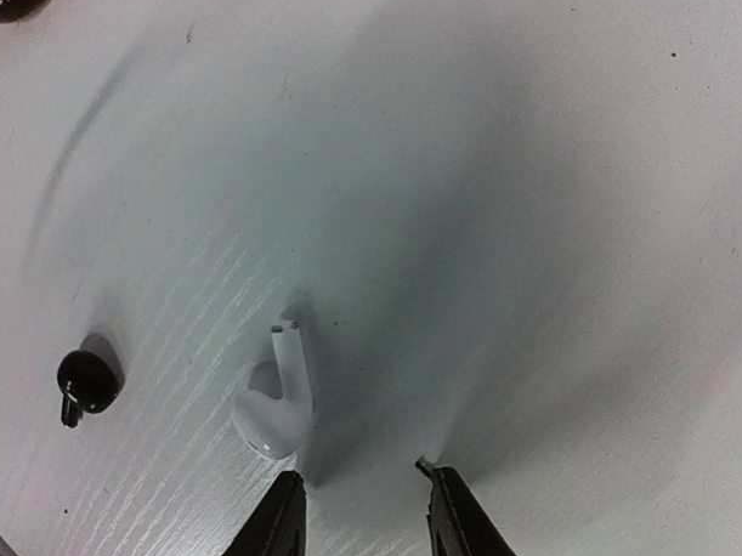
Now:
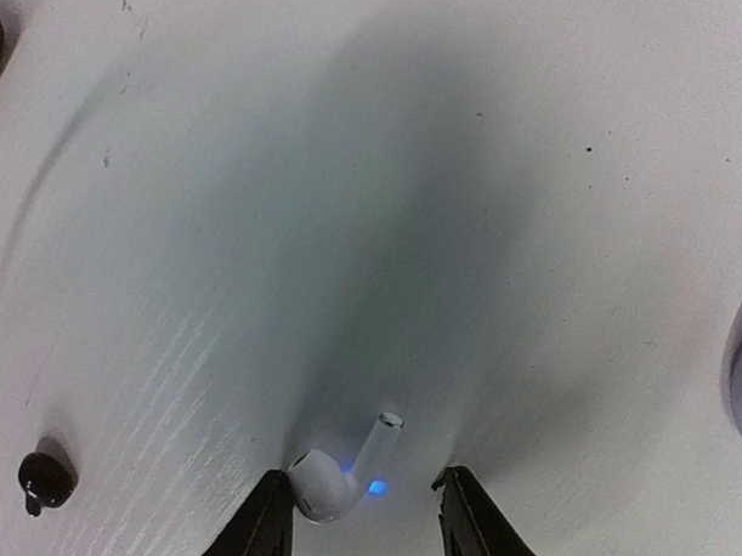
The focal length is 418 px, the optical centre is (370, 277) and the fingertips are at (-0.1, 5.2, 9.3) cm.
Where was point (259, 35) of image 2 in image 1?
out of view
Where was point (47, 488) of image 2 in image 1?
[89, 390]
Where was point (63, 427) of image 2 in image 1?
[113, 323]
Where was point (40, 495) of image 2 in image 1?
[80, 399]
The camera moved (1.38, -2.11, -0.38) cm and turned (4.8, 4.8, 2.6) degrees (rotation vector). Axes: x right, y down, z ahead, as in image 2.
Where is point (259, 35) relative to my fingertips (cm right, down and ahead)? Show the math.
Match in image 1: out of view, so can't triangulate
Estimated depth: about 9.5 cm
Right of the camera: about -2.9 cm
Down from the camera: about -6.4 cm
Offset = (right, down, depth) - fingertips = (-2.9, -6.4, 9.5) - (-0.1, 5.2, 9.3) = (-2.8, -11.6, 0.2) cm
Is that point where the fingertips would close? no
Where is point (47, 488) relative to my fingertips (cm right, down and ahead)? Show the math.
Match in image 1: (89, 390)
Lens distortion: too large to triangulate
Estimated depth: about 8.7 cm
Right of the camera: about -9.6 cm
Down from the camera: about 6.3 cm
Offset = (right, down, depth) - fingertips = (-9.6, 6.3, 8.7) - (-0.1, 5.2, 9.3) = (-9.5, 1.1, -0.6) cm
Is that point where the fingertips would close? no
